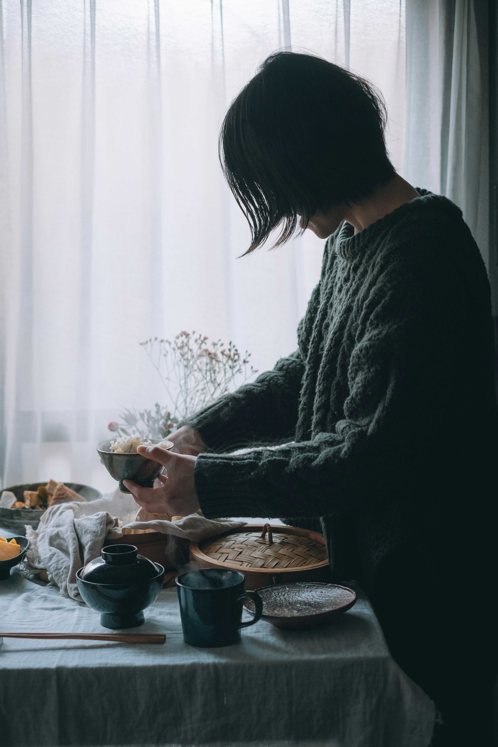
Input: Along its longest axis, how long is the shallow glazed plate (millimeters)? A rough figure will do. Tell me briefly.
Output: I'd say 138 mm.
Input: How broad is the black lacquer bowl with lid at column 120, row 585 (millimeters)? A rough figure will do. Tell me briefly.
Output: I'd estimate 99 mm.
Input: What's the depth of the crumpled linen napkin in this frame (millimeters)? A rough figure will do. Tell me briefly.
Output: I'd say 1140 mm.
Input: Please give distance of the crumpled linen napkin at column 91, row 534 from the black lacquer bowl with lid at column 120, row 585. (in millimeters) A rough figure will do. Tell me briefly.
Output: That's roughly 194 mm.
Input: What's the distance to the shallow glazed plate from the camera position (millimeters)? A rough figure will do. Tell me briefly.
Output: Maybe 998 mm.
